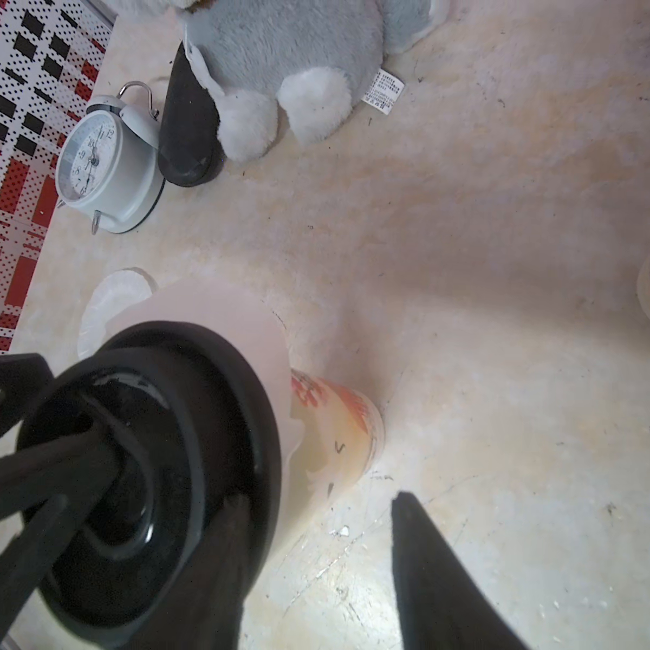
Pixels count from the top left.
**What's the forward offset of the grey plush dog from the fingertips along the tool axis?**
25.0 centimeters

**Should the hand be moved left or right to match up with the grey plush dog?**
Left

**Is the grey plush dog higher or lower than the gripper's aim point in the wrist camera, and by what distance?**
Up 13.1 centimeters

